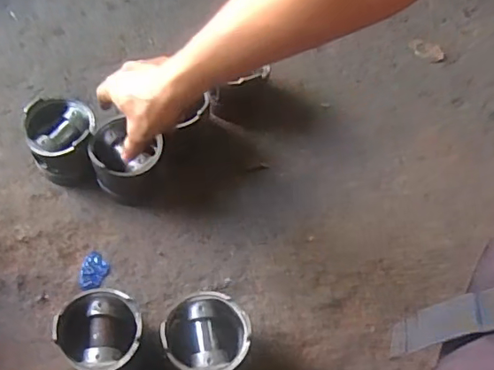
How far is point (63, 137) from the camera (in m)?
0.683
